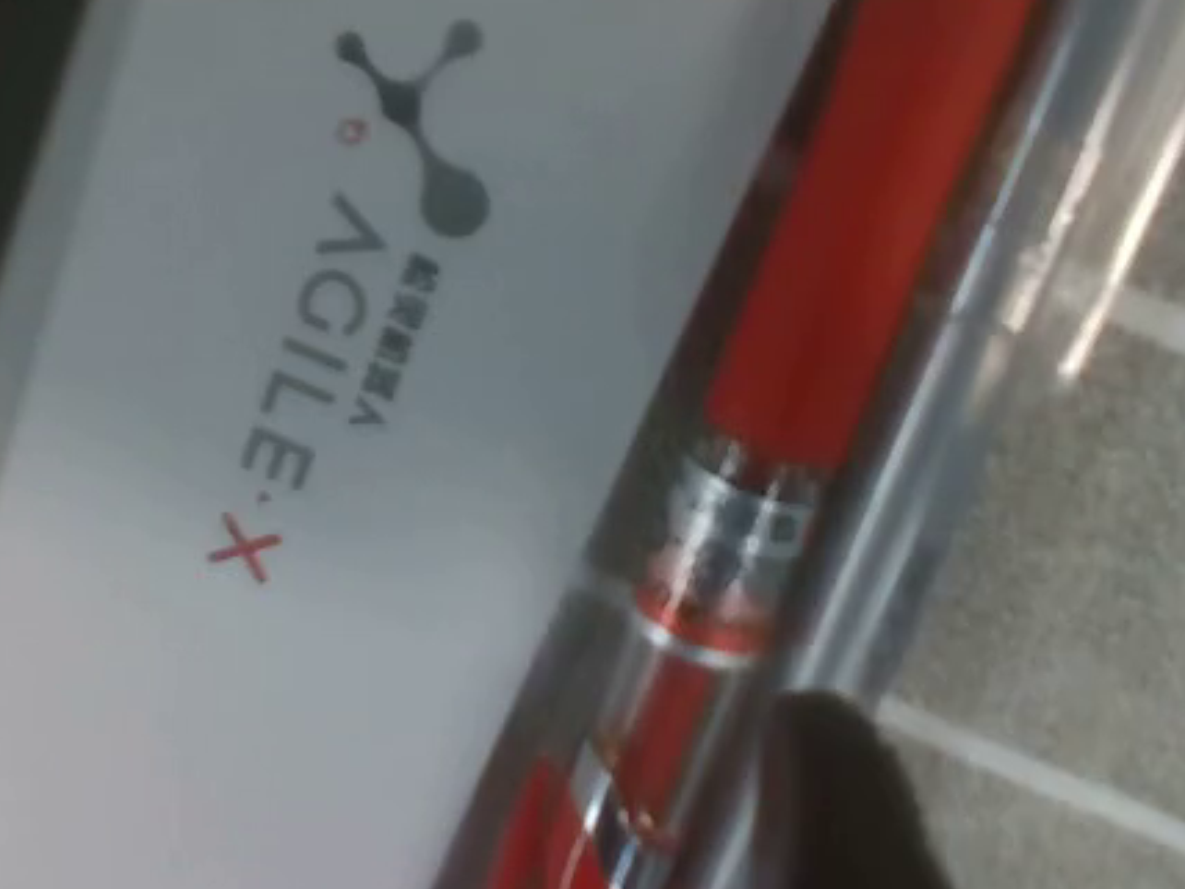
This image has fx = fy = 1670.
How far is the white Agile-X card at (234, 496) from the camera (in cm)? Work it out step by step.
Actual size ≈ 5.3 cm
Endpoints: (6, 413), (552, 614)
Size in pixels = √((552 - 6)² + (614 - 413)²) = 582 px
Distance = focal length × actual size / size in pixels = 1670 × 5.3 / 582 = 15.2 cm
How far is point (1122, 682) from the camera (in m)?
0.144
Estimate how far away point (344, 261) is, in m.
0.143
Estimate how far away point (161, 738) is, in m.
0.163
